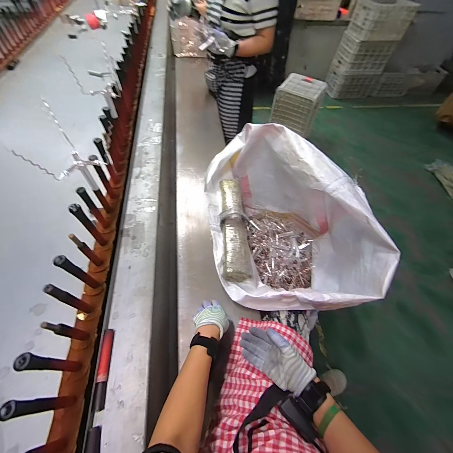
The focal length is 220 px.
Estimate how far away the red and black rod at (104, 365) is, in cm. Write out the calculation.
Endpoints: (109, 329), (97, 411)
Actual span ≈ 15.9 cm
Span in the image = sqrt((109 - 97)^2 + (411 - 329)^2) = 83 px
Depth = focal length * actual span / span in the image = 220 * 15.9 / 83 = 42.1 cm
